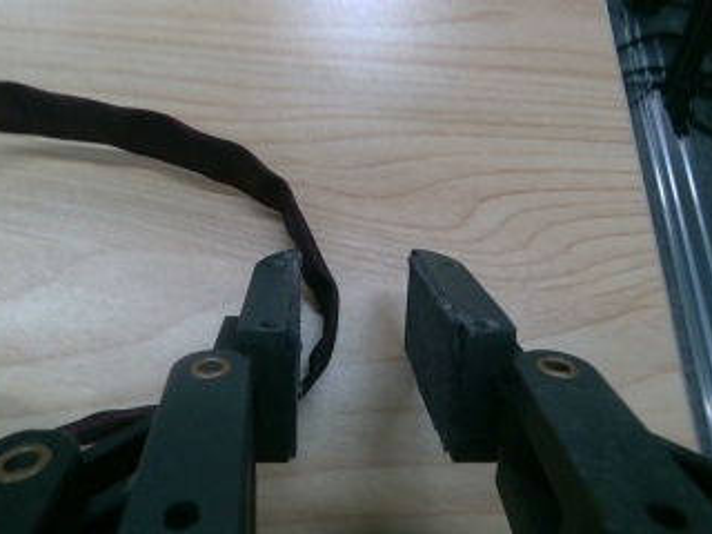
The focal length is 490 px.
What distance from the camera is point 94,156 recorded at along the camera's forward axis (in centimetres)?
12.0

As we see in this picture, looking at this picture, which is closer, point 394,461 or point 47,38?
point 394,461

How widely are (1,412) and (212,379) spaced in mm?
65

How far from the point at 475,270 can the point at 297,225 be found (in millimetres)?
46

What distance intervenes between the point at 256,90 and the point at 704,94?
1281 mm

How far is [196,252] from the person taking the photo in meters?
0.115

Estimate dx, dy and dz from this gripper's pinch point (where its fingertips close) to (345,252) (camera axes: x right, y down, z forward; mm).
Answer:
(-2, -10, 9)

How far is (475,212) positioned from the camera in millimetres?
132

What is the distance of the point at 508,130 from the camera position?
0.143 metres

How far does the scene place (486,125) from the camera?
0.469ft

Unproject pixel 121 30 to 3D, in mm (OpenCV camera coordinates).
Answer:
(-69, -69, 135)

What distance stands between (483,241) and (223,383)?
8.5 centimetres

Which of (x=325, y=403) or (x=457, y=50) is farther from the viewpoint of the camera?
(x=457, y=50)

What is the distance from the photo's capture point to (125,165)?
120mm

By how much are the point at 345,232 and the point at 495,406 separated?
0.062 m

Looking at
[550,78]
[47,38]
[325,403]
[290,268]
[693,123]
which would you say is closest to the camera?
[290,268]

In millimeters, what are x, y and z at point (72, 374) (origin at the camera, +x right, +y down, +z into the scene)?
(-62, 24, 100)

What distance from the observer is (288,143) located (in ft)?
0.428

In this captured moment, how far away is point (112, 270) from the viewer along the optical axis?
11.0cm

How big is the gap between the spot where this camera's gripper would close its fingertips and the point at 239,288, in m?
0.028

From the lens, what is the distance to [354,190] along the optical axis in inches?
5.05

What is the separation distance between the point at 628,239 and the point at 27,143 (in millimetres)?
161

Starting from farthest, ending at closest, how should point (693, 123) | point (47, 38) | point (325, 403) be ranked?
1. point (693, 123)
2. point (47, 38)
3. point (325, 403)

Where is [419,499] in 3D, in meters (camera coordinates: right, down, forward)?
(0.013, 0.049, 0.104)

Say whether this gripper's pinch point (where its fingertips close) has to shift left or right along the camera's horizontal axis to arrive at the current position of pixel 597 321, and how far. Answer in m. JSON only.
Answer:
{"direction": "right", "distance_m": 0.060}

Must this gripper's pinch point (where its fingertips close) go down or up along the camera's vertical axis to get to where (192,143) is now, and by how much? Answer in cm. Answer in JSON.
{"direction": "up", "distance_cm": 3.8}
